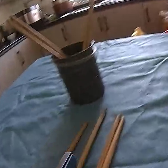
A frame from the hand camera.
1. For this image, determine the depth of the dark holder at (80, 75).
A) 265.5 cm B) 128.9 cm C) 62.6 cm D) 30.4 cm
D
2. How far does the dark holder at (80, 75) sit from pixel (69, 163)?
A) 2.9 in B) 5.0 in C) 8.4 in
C
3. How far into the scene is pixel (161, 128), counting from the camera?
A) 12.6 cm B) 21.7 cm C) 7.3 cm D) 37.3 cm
B
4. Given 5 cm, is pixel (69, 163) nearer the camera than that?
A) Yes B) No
B
